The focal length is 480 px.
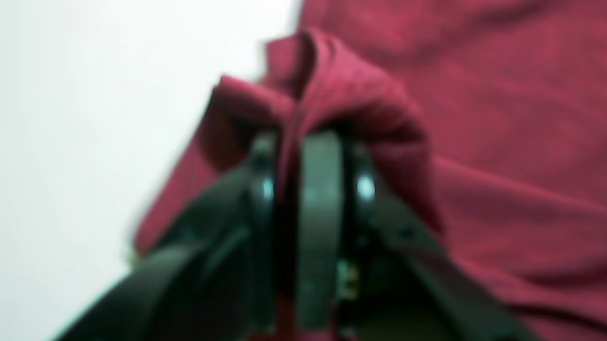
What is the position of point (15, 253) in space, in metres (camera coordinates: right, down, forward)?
(-0.098, 0.028, 0.161)

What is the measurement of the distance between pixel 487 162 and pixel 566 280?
0.134 feet

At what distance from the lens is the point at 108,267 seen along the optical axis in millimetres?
158

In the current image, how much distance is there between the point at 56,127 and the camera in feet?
0.547

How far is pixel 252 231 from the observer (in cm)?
9.4

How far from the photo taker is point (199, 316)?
7.6 centimetres

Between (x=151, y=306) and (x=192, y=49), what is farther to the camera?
(x=192, y=49)

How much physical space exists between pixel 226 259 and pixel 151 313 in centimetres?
2.0

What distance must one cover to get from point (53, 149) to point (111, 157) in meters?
0.021

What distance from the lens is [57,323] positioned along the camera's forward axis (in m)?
0.156

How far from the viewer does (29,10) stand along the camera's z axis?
0.572ft

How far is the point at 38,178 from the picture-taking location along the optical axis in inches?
6.47

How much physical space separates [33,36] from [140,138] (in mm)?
56

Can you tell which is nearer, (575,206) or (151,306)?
(151,306)

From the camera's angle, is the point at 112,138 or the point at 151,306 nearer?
the point at 151,306

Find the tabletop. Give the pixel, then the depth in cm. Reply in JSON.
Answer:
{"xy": [60, 43], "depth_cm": 17.2}

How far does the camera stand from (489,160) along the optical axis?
0.487 ft

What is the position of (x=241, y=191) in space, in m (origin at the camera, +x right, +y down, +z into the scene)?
(-0.013, 0.004, 0.097)
